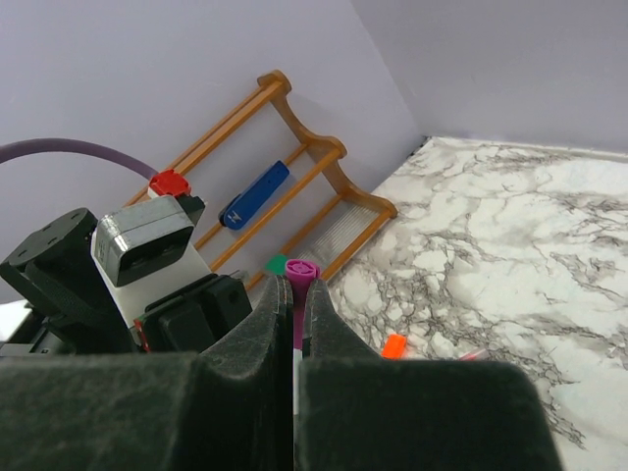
How far is the spot at (186, 239) from me, looking through this camera?
(a) 21.0cm (b) 38.5cm

(a)

Guess how far the magenta cap @ (299, 267) is from the lens.
(a) 23.5cm (b) 14.5cm (c) 8.9cm (d) 38.1cm

(b)

Between the spot at (538, 105) and the spot at (241, 64), which is at greater depth?
(a) the spot at (241, 64) (b) the spot at (538, 105)

(a)

30cm: is the spot at (289, 63) farther than that from the camera?
(a) Yes (b) No

(a)

delta depth the spot at (430, 115) vs the spot at (429, 430)?
(a) 76.9cm (b) 53.8cm (c) 110.0cm

(a)

The spot at (241, 64) to the magenta cap @ (299, 267), how far?
(a) 64.0cm (b) 134.2cm (c) 92.7cm

(a)

how far apart the spot at (430, 115) and the spot at (379, 399)
(a) 124.2cm (b) 182.5cm (c) 268.0cm (d) 84.6cm

(d)

the depth at the spot at (379, 399)?
(a) 1.6cm (b) 3.1cm (c) 0.8cm

(b)

